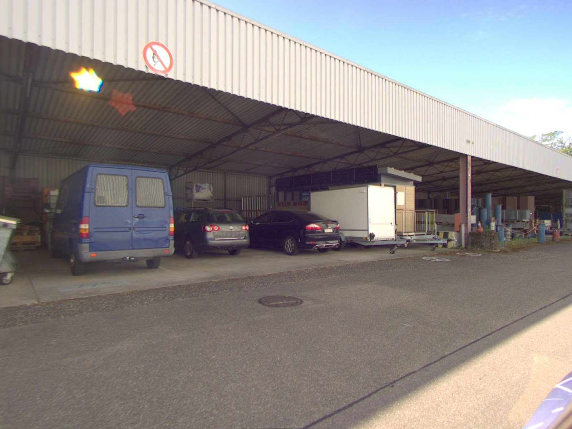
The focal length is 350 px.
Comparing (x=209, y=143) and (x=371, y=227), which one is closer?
(x=371, y=227)

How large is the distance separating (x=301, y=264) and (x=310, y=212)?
10.7 feet

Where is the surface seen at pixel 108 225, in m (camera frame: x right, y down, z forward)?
(-3.56, 0.22, 7.10)

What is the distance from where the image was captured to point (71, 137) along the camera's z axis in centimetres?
1541

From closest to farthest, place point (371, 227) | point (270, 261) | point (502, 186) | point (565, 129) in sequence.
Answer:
point (270, 261) → point (371, 227) → point (502, 186) → point (565, 129)

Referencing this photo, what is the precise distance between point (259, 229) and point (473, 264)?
702cm

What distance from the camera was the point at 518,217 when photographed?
74.4ft

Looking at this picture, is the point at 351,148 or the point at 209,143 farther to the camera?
the point at 351,148

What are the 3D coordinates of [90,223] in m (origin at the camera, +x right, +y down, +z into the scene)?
(-3.83, 0.17, 6.91)

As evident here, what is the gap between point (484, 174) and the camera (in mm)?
28959

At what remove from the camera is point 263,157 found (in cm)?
2104

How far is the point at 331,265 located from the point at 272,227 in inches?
138

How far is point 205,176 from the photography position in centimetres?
2287

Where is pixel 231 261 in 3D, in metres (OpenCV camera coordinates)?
(-1.53, 1.27, 10.06)

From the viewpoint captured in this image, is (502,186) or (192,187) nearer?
(192,187)

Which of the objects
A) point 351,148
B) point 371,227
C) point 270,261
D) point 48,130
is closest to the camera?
point 270,261

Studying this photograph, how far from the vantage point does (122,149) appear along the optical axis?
696 inches

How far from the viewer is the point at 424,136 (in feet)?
41.6

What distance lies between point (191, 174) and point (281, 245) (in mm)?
12250

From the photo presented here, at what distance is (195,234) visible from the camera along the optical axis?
33.8 feet

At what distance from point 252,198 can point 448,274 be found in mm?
15865

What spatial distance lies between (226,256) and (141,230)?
3851 millimetres

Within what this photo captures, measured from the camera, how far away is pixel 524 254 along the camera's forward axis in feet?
43.1
